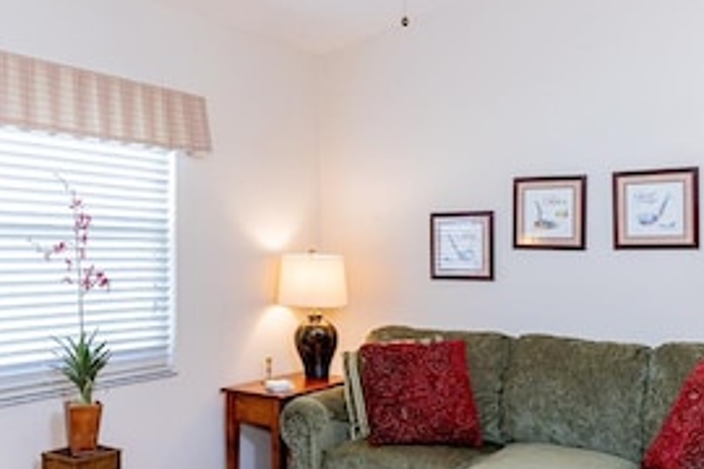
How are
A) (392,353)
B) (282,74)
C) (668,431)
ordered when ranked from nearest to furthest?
(668,431) → (392,353) → (282,74)

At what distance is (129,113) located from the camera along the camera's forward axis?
11.0 feet

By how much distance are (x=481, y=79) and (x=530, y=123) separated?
0.37 meters

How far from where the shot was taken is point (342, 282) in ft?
13.6

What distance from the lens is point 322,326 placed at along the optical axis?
4109mm

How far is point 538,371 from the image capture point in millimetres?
3542

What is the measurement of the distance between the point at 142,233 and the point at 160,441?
0.98 metres

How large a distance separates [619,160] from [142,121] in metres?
2.20

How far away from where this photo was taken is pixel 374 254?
14.5 feet

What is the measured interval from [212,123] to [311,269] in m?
0.90

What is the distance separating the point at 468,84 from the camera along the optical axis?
413 centimetres

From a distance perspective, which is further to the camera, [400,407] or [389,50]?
[389,50]

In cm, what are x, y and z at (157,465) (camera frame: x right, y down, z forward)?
(-92, 108, 350)

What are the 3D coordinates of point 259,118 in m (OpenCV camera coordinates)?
(-0.51, -0.62, 4.17)

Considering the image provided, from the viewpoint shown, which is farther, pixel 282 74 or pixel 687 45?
pixel 282 74

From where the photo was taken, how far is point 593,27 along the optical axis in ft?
12.5

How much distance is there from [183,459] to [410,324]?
143 cm

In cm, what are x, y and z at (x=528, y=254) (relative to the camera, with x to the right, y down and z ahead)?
(87, 11, 392)

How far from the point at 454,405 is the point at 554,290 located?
0.83m

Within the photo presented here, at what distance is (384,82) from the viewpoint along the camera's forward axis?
4407 mm

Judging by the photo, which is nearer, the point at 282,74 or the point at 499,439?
the point at 499,439

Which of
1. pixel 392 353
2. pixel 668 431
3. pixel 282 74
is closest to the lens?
pixel 668 431

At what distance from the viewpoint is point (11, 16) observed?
9.78ft
